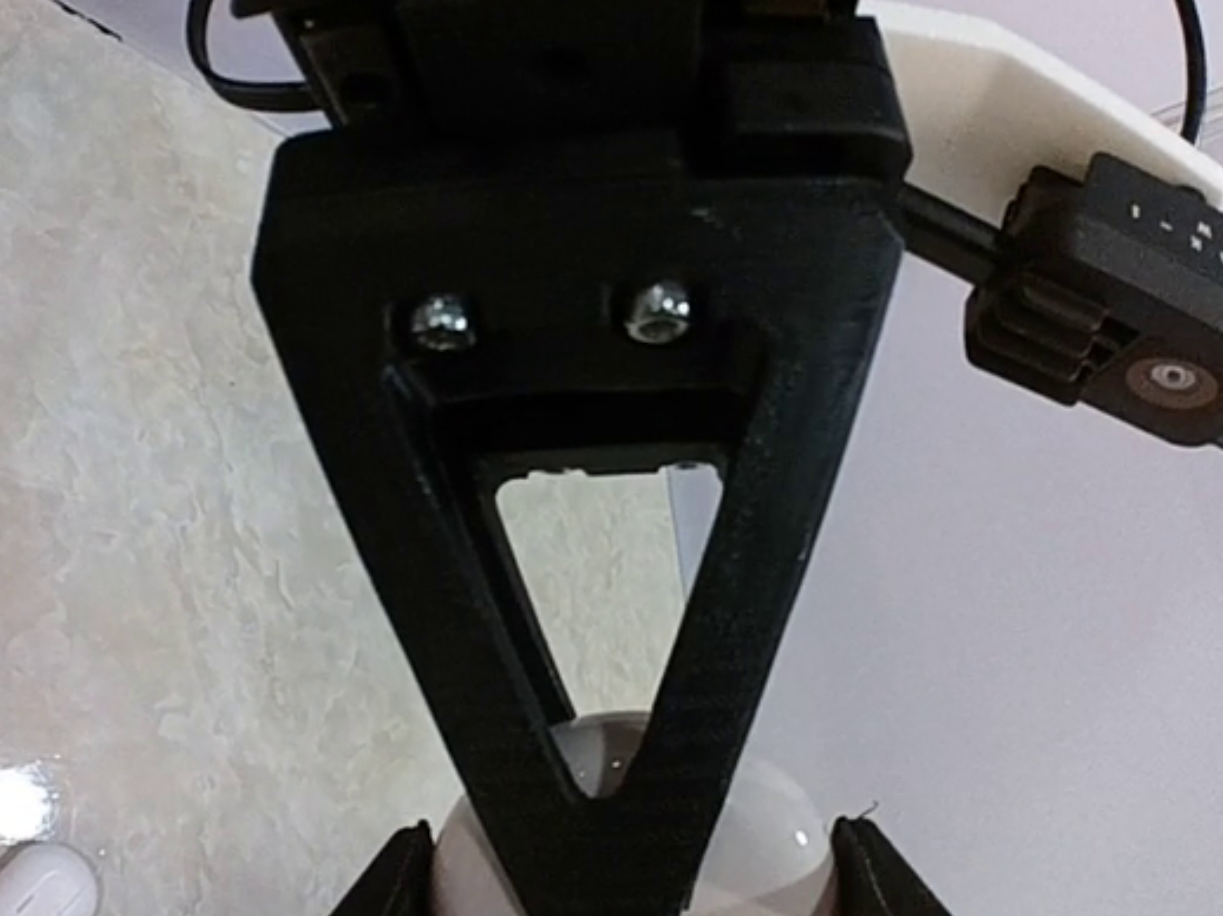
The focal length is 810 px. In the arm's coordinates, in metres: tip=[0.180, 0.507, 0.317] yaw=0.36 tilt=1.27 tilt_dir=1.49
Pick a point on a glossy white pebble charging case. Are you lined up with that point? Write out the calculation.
Glossy white pebble charging case: at (41, 898)
Spot straight below the gripper: (634, 867)
Offset right in the image ≈ 0.003 m
Offset up in the image ≈ -0.020 m
Image right, in the arm's axes = (cos(yaw), sin(yaw)) = (cos(0.36), sin(0.36)) = (0.936, 0.352)
Image up, in the arm's axes = (-sin(yaw), cos(yaw)) = (-0.352, 0.936)
Move = offset right × image right + offset up × image up = 0.003 × (0.936, 0.352) + (-0.020) × (-0.352, 0.936) = (0.010, -0.018) m
New position = tip + move = (0.180, 0.507) + (0.010, -0.018) = (0.190, 0.489) m
Length of the move = √(0.010² + (-0.018)²) = 0.021 m
Lined up (within 0.02 m)? 0.021 ≥ 0.02, so no
